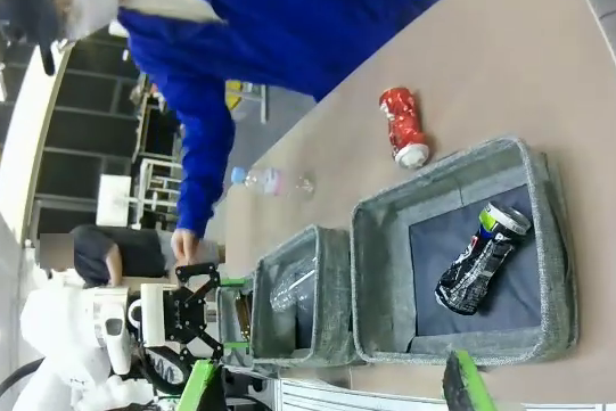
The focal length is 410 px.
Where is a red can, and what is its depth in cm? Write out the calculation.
Pixel: (396, 101)
Endpoints: (390, 131), (419, 124)
Size in pixels = √((419 - 390)² + (131 - 124)²) = 30 px
Physical size ≈ 4.4 cm
Depth = focal length · physical size / size in pixels = 410 · 4.4 / 30 = 60.1 cm
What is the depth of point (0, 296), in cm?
367.5
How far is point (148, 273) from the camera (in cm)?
243.7
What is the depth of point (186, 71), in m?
0.74
